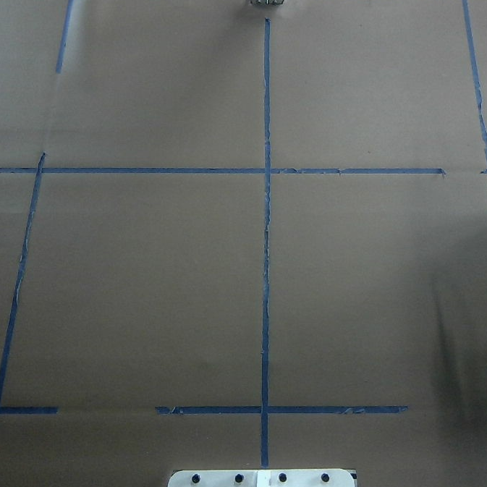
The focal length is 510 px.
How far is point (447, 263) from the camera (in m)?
0.842
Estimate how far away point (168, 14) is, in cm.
102.3
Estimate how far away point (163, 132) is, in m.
0.928
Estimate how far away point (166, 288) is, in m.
0.822
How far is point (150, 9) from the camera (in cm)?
102.6
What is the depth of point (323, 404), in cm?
76.0
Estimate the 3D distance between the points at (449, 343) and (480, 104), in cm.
45.5
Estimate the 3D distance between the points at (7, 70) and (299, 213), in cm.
63.1
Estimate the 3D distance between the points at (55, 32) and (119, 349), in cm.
64.2
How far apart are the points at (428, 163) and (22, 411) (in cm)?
77.0
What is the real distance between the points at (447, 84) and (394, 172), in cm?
22.8
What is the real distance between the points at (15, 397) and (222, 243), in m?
0.389
